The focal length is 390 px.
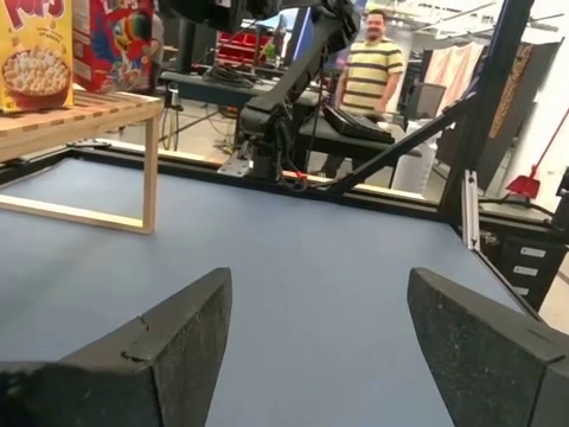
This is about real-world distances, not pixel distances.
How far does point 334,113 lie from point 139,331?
4.169 ft

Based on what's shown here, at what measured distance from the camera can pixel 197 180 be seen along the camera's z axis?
0.720m

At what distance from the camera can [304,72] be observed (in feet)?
2.334

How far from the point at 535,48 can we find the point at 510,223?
389.7cm

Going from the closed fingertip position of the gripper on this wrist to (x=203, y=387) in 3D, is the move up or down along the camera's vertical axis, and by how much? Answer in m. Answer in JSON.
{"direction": "down", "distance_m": 0.017}

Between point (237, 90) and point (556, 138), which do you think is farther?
point (556, 138)

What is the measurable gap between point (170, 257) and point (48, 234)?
0.148m

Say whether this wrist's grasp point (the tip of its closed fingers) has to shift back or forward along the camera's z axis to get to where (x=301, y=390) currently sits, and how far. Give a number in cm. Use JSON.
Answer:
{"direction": "forward", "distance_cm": 18.3}

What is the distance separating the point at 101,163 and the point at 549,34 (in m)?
4.535

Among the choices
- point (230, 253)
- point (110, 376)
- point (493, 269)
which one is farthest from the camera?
point (493, 269)

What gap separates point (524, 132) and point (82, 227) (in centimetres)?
453.9

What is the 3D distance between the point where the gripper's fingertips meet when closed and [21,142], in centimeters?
22.0

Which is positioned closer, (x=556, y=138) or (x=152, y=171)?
(x=152, y=171)

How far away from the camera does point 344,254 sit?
1.743ft

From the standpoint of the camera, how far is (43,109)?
0.278 meters

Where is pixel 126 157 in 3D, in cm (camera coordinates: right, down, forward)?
(-30.3, -10.8, 73.6)

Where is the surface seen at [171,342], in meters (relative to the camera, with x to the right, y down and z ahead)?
(-0.019, 0.022, 0.065)

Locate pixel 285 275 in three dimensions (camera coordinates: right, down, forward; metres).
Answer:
(0.001, 0.073, 0.451)

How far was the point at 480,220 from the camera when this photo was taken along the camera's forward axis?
2.349ft

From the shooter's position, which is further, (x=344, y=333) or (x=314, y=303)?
(x=314, y=303)

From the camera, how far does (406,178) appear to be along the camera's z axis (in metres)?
1.474

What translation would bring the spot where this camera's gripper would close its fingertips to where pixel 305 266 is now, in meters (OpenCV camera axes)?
(0.015, 0.046, 0.372)

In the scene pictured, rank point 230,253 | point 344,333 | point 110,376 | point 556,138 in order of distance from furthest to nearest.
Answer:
point 556,138
point 230,253
point 344,333
point 110,376

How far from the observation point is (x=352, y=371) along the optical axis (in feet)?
1.054

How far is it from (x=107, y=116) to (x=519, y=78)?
4445 millimetres

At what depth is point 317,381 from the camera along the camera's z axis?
30.5 centimetres

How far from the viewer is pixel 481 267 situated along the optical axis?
56.4 centimetres
